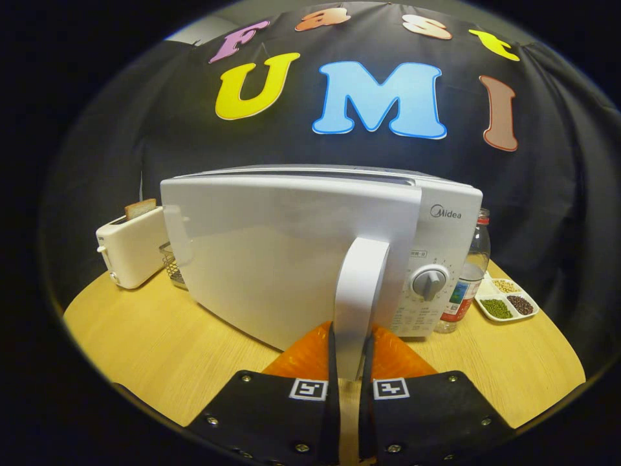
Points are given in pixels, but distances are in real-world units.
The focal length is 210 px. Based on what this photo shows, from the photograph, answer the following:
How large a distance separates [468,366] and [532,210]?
57.3 centimetres

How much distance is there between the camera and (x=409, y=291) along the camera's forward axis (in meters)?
0.196

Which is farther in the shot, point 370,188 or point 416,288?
point 416,288

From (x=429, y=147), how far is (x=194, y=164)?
0.780m

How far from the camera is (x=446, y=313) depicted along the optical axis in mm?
226

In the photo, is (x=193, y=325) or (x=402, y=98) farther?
(x=402, y=98)

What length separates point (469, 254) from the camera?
194 millimetres

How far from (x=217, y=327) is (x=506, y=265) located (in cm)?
78.2

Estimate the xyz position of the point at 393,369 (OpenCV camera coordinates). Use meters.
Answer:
(0.033, 0.069, 0.069)

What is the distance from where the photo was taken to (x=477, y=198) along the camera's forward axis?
14.2 centimetres

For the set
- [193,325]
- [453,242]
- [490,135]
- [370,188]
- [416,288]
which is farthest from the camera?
[490,135]

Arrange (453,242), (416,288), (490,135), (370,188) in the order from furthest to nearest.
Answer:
(490,135)
(416,288)
(453,242)
(370,188)

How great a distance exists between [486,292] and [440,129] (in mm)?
479

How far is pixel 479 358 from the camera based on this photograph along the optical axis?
16.9 centimetres

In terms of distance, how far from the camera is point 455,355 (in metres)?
0.191

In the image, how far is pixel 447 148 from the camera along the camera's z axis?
1.429 ft

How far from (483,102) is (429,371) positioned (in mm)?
716

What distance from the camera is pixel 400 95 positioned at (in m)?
0.421

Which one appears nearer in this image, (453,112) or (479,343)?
(479,343)

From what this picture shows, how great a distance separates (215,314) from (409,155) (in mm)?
597

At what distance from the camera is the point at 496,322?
0.732 ft

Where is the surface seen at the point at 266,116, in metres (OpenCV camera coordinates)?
(-0.158, -0.412, 0.561)

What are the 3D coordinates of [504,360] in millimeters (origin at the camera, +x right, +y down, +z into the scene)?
(261, 213, 145)
